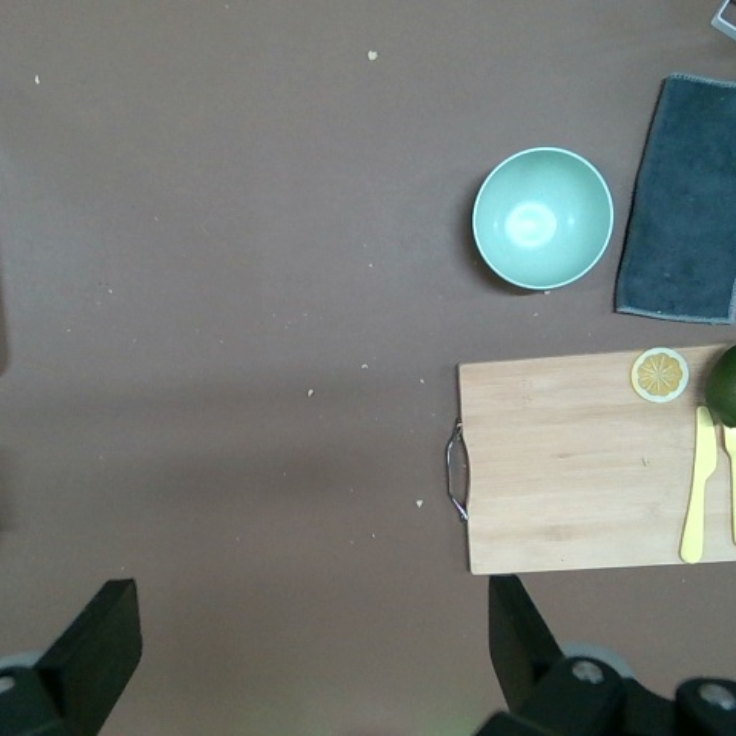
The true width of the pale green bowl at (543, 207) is 134 millimeters.
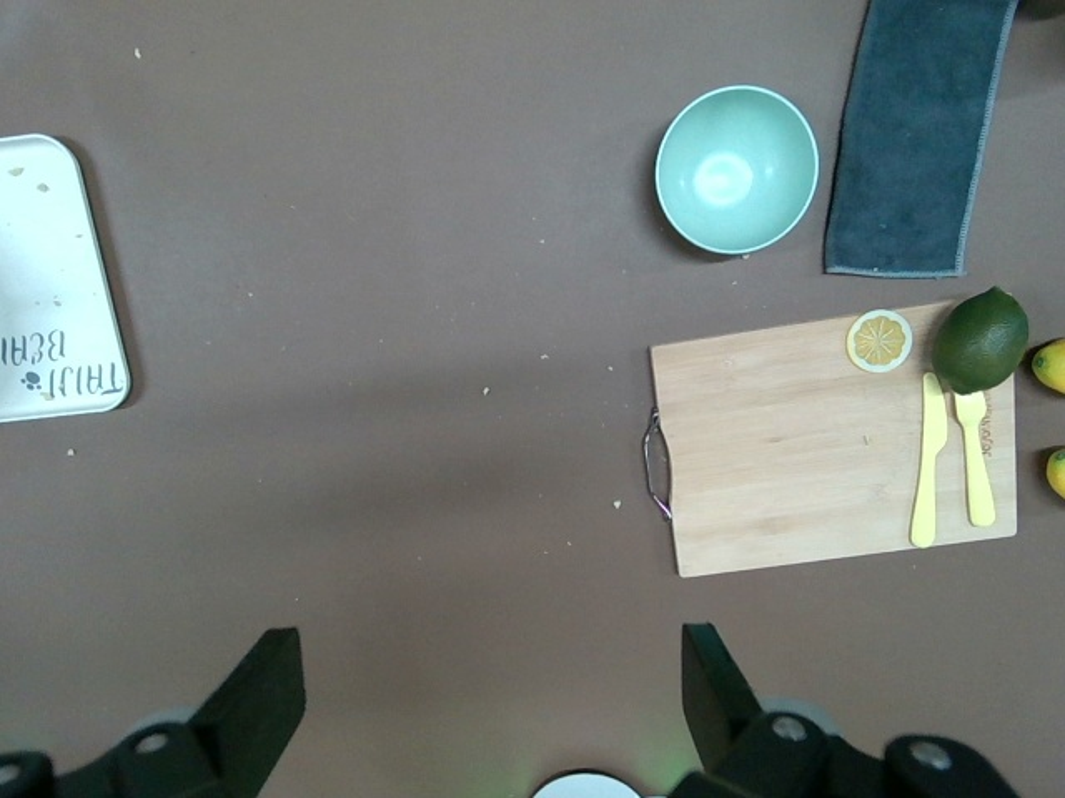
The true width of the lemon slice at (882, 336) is 59 millimeters.
